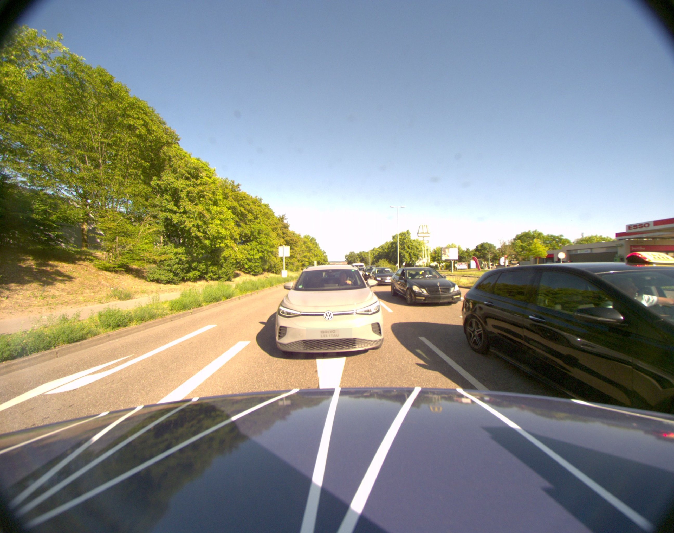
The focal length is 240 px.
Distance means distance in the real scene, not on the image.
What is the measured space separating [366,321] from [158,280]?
15.0 m

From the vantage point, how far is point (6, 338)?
5.50 m

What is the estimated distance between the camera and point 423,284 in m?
9.28

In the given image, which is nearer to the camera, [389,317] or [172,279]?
[389,317]

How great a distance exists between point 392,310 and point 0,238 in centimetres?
1665

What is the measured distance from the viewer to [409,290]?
9.15m

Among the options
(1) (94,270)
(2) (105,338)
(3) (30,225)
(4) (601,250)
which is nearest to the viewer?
(2) (105,338)

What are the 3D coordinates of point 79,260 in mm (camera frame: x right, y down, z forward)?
(-14338, -503, 13139)

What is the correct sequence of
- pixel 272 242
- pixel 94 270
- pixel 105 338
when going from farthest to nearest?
pixel 272 242 → pixel 94 270 → pixel 105 338

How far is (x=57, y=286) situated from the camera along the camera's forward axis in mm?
9905

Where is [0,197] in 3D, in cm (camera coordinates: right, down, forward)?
(-1494, -315, 1045)

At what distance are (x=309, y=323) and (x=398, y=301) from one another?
8.07 metres

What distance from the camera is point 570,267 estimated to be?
1495 inches

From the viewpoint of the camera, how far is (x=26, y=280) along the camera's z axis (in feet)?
30.8

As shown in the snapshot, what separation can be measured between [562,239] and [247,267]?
77618mm

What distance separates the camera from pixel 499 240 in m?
37.9

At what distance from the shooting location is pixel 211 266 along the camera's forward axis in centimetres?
1937

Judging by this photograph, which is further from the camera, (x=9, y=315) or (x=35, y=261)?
(x=35, y=261)

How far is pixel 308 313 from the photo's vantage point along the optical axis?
3.81m

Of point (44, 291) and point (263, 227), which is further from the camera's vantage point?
point (263, 227)

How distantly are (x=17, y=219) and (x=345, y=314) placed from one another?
1436cm

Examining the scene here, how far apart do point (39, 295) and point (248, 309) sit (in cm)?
755

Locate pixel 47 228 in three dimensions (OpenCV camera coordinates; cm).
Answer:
(-1307, -181, 1063)
